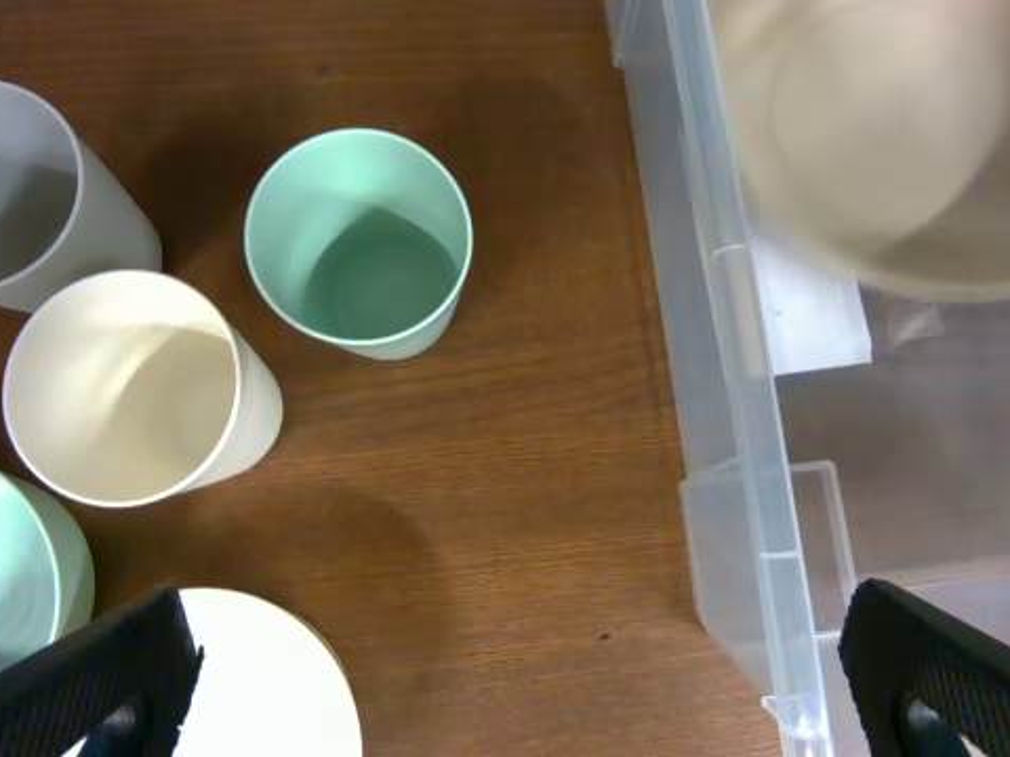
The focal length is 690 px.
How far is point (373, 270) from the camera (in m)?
0.312
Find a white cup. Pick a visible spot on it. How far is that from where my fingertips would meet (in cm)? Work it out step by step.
Where the fingertips would meet: pixel (519, 622), depth ≈ 9.5 cm
White cup: pixel (142, 392), depth ≈ 28.5 cm
Ahead = object depth − fingertip depth = 28.5 − 9.5 = 19.0 cm
Right of the fingertips ≈ -16.0 cm
Down from the fingertips ≈ -2.9 cm
Straight-line distance = √(ahead² + right² + down²) = √(19.0² + (-16.0)² + (-2.9)²) = 25.0 cm
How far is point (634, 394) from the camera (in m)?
0.314
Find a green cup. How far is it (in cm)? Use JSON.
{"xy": [358, 228], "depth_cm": 29.7}
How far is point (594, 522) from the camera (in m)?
0.304
